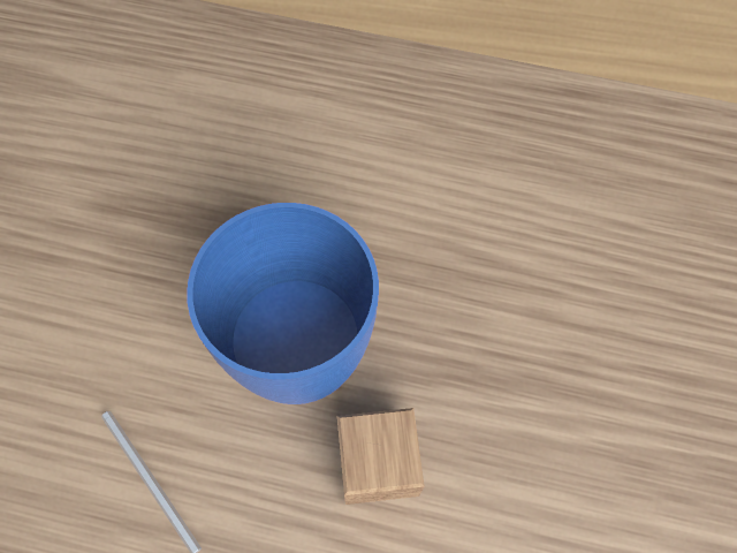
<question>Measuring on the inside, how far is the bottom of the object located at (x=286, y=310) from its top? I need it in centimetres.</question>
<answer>6.2</answer>
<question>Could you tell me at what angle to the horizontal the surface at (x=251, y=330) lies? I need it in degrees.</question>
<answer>0</answer>
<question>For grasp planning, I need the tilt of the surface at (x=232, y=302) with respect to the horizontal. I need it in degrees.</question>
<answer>81</answer>
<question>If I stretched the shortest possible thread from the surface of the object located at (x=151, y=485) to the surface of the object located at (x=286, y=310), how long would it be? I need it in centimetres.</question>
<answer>5.4</answer>
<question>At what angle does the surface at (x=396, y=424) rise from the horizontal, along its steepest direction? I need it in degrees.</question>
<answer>0</answer>
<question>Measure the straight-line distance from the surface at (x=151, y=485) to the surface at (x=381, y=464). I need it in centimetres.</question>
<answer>10.2</answer>
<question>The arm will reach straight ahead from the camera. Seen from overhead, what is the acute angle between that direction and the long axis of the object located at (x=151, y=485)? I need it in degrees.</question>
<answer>40</answer>
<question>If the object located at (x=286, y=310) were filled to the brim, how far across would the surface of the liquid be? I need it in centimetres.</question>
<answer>7.0</answer>
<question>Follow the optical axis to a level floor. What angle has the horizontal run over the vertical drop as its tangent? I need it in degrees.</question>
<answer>24</answer>
